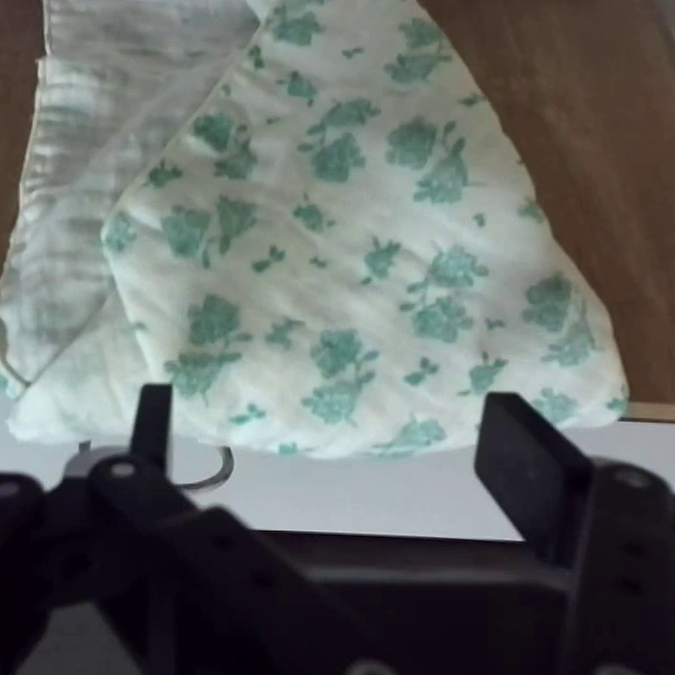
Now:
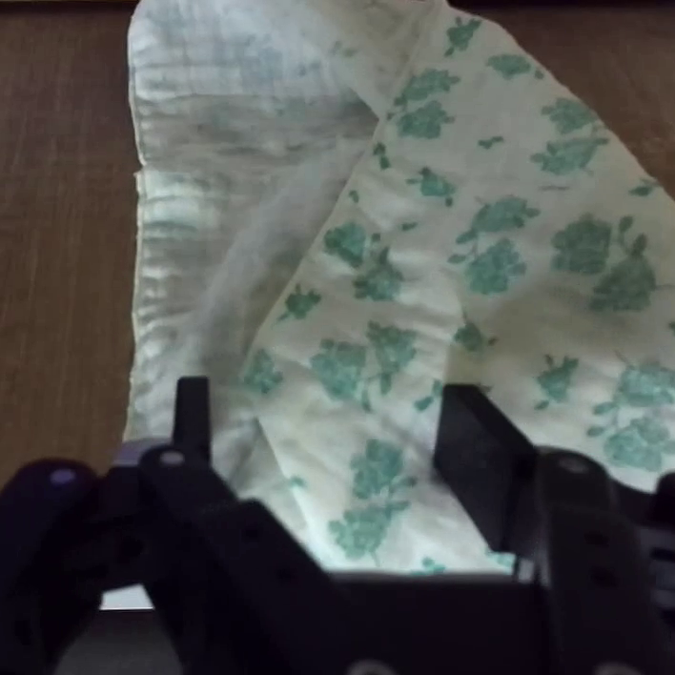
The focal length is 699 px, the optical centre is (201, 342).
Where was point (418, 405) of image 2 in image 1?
[255, 267]
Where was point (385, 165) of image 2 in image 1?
[259, 65]
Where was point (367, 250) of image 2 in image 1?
[232, 138]
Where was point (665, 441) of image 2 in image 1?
[462, 318]
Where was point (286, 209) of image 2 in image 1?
[169, 100]
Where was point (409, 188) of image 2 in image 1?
[278, 88]
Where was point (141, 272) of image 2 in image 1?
[32, 149]
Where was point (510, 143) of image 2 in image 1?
[368, 54]
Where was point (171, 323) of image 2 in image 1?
[51, 193]
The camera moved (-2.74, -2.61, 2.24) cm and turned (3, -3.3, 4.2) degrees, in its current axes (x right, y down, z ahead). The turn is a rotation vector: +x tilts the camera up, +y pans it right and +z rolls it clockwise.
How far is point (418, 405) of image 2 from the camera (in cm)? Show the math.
Match in image 1: (255, 267)
Lens distortion: small
Without the rotation = (255, 267) rotated by (-3, 3.3, -4.2) degrees = (291, 298)
Disparity in x = 291 − 418 = -127 px
Pixels from centre = 291 − 201 = 90 px
Depth = (focal length × move right − pixels from centre × move ahead) ÷ disparity = (699 × (-2.74) − 90 × 2.24) ÷ (-127) = (-1915.26 − 201.6) ÷ (-127) = -2116.86 ÷ (-127) = 16.7 cm
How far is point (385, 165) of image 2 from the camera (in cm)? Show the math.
Match in image 1: (259, 65)
Lens distortion: small
Without the rotation = (259, 65) rotated by (-3, 3.3, -4.2) degrees = (279, 100)
Disparity in x = 279 − 385 = -106 px
Pixels from centre = 279 − 201 = 78 px
Depth = (focal length × move right − pixels from centre × move ahead) ÷ disparity = (699 × (-2.74) − 78 × 2.24) ÷ (-106) = (-1915.26 − 174.72) ÷ (-106) = -2089.98 ÷ (-106) = 19.7 cm
